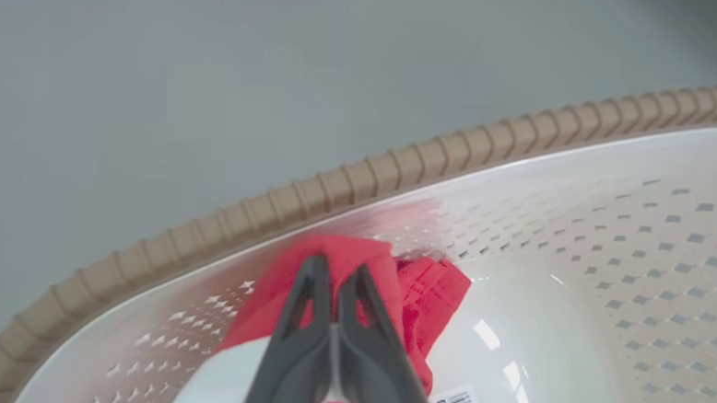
<question>Let me check the distance from the surface at 123,72 to the surface at 3,189. Roughly is fine.</question>
<answer>10 cm</answer>
<question>How long would a straight line from the surface at 54,178 to the surface at 341,17 be? Roughly is fine.</question>
<answer>19 cm</answer>
<question>I'd like to know the distance between the surface at 153,69 and the surface at 84,88. Roughly is fine.</question>
<answer>4 cm</answer>
